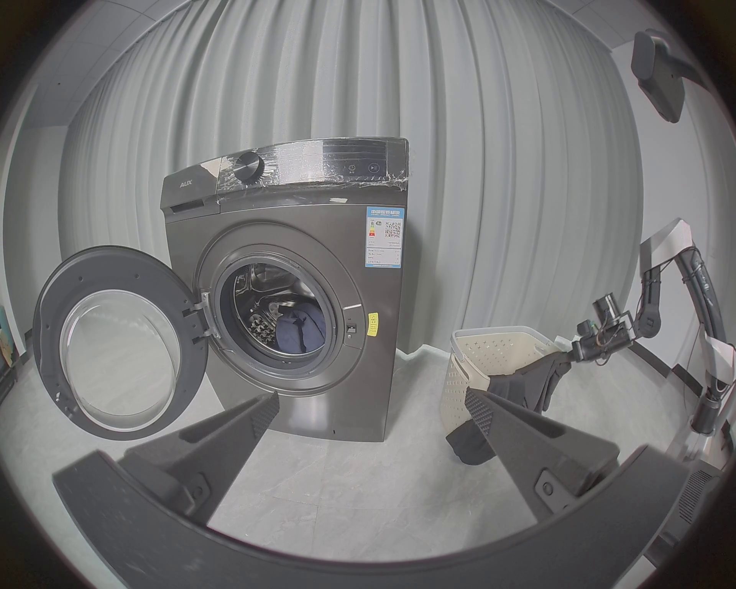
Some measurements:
Q1. camera to the blue cloth at (303, 326) distance pls
[inches] Leave out the unit.
A1. 27

Q2. Between the spot at (418, 134) and the blue cloth at (303, 326), how far is it? [inches] Leave out the unit.
A2. 37

Q3. What's the camera depth reading for the spot at (233, 245)? [inches] Leave out the unit.
A3. 15

Q4. Estimate the true distance between the spot at (354, 326) and the spot at (465, 196). [inches] Leave out the unit.
A4. 32

Q5. What's the depth of the spot at (328, 294) in this frame? [inches] Leave out the unit.
A5. 16

Q6. Tell me which of the spot at (404, 382) and the spot at (354, 326) is more distant from the lens.
A6. spot at (404, 382)

Q7. I want to know how far the spot at (404, 382) is from the spot at (233, 245). [inches] Leave out the unit.
A7. 34

Q8. Find how much deeper the spot at (465, 196) is than the spot at (344, 249) in this image. [inches] Leave out the unit.
A8. 17

